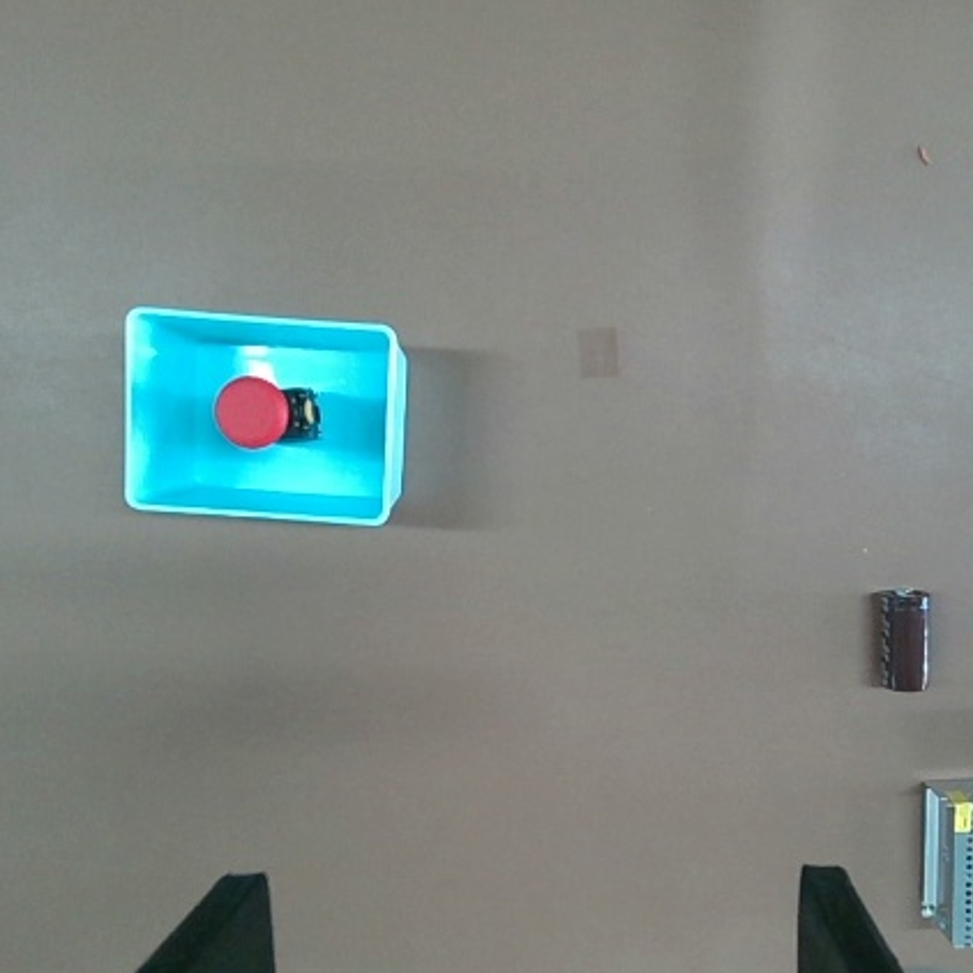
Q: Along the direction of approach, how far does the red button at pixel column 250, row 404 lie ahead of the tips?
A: 317 millimeters or so.
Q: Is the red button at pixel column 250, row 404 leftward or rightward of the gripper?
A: I'm going with left.
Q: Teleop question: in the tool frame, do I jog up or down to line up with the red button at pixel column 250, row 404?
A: Move up.
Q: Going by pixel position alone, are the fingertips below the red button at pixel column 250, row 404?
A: Yes.
